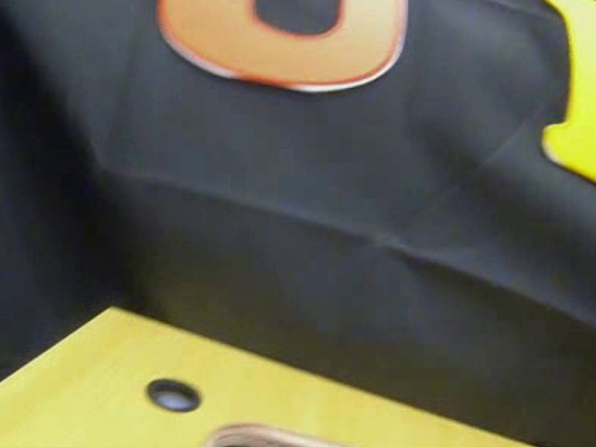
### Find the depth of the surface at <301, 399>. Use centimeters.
44.1 cm.

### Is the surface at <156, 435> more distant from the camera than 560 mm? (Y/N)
N.

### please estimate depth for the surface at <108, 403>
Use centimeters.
32.3 cm.

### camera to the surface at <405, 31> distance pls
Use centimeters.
47.7 cm.

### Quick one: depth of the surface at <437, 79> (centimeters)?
47.9 cm.

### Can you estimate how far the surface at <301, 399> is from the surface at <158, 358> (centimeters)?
14.7 cm.

